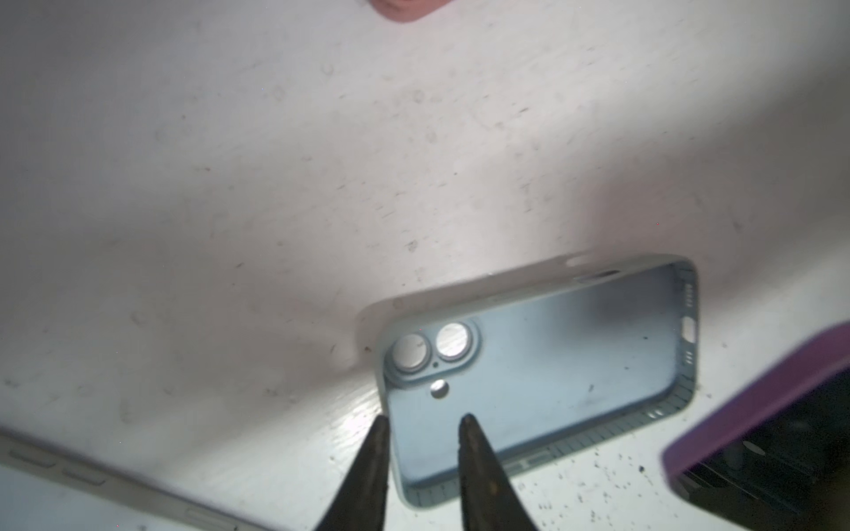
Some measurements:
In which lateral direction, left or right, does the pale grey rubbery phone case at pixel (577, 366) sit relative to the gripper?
right

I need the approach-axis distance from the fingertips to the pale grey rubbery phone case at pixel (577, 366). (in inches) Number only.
1.6

